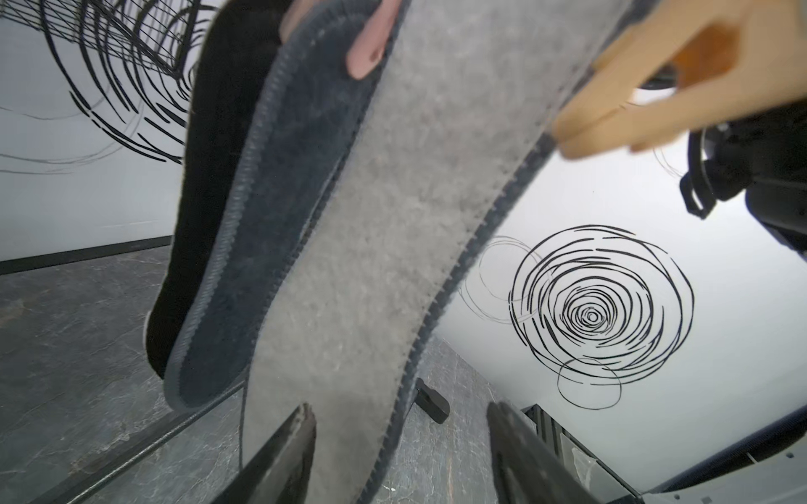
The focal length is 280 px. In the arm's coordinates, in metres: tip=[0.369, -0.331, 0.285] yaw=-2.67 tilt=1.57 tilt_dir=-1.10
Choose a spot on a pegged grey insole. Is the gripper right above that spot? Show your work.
Pegged grey insole: pixel (371, 261)
Where the gripper would land: (400, 414)
Gap right in the picture: about -0.030 m
Gap up in the picture: about 0.030 m
Picture right, in the arm's axes = (cos(yaw), sin(yaw)) = (cos(-2.67), sin(-2.67)) = (-0.891, -0.454)
Picture up, in the arm's axes = (-sin(yaw), cos(yaw)) = (0.454, -0.891)
Move = gap right * picture right + gap up * picture up = -0.030 * (-0.891, -0.454) + 0.030 * (0.454, -0.891) = (0.040, -0.013) m
Target = tip + move = (0.369, -0.331) + (0.040, -0.013) = (0.409, -0.344) m
Length of the move = sqrt(0.040^2 + (-0.013)^2) = 0.042 m
Lined up (within 0.02 m)? 0.042 >= 0.02, so no
